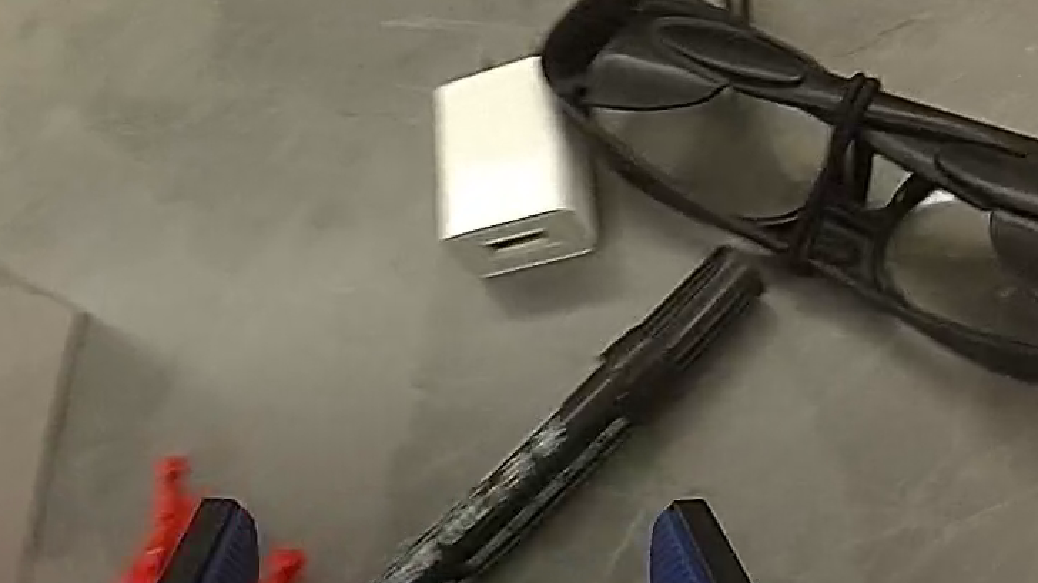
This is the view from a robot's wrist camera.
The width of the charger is 1.3 inches.
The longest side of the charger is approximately 1.9 inches.
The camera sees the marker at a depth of 6.5 inches.
